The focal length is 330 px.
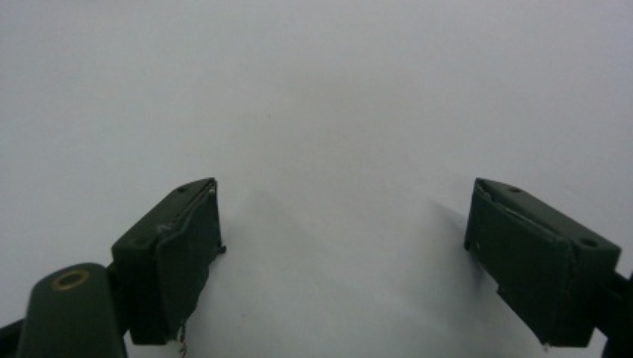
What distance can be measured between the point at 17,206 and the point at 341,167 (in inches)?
4.51

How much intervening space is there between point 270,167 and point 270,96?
1.36 inches

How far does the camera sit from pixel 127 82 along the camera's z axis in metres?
0.140

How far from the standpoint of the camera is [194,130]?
0.127 metres

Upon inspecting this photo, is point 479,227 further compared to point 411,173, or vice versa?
point 411,173

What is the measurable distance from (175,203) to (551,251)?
7.8 centimetres

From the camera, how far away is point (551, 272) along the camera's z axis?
0.061 meters

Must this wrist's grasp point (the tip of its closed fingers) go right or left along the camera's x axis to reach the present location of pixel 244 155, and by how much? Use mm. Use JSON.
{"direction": "left", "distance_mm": 36}

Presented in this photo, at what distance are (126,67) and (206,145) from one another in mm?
60

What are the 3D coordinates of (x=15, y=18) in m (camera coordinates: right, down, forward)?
(-0.147, -0.078, 0.159)

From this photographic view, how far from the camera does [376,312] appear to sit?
96 mm

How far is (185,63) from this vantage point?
0.145m

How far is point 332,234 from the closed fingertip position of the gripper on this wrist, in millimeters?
14

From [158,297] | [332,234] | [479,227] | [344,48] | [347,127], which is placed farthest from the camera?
[344,48]

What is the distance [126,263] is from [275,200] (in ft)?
0.192

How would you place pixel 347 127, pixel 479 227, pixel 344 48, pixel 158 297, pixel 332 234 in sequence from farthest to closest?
pixel 344 48, pixel 347 127, pixel 332 234, pixel 479 227, pixel 158 297

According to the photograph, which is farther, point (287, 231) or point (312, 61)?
point (312, 61)

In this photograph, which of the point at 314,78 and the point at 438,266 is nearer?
the point at 438,266

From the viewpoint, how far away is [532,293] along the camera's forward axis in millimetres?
67

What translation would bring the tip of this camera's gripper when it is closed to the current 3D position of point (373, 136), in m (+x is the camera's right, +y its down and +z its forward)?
(0.014, -0.023, 0.014)

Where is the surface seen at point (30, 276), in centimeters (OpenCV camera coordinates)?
(-9.0, 3.1, 10.1)

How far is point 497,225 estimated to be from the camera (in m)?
0.077

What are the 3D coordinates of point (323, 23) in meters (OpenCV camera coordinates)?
(0.004, -0.076, 0.158)

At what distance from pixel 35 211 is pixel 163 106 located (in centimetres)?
5.8

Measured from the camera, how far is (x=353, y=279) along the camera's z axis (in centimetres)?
10.1

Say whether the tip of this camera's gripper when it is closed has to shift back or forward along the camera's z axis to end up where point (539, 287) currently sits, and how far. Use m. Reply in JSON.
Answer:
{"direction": "back", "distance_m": 0.048}

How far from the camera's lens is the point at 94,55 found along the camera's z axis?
0.147 metres
